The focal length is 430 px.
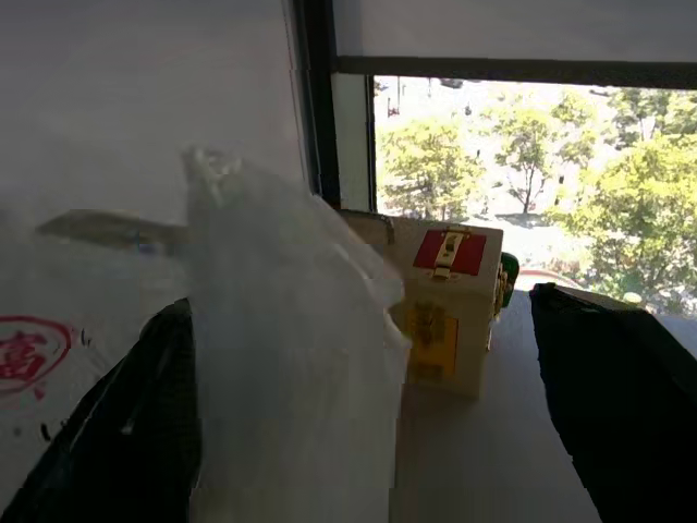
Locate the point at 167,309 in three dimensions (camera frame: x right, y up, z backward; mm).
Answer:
(-36, -10, -88)

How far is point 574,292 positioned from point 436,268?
0.309 meters

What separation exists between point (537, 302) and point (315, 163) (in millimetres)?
837

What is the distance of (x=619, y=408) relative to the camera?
0.235ft

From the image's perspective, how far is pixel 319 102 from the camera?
0.834m

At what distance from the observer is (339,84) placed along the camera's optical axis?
832 millimetres

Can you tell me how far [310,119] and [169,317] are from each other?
82.5cm

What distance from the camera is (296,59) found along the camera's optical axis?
805mm

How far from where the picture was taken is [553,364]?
0.301ft

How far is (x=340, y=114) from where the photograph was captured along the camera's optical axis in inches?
33.78

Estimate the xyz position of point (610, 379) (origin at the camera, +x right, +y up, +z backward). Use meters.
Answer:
(0.047, -0.021, -0.074)

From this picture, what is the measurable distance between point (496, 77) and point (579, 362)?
738 mm

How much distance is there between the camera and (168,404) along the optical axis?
74 mm

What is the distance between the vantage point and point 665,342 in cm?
6.9

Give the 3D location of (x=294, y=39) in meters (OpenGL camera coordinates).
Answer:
(-0.088, 0.409, -0.785)

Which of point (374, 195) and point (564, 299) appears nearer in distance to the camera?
point (564, 299)

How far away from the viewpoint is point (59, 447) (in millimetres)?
63

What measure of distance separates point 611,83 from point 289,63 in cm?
56.6
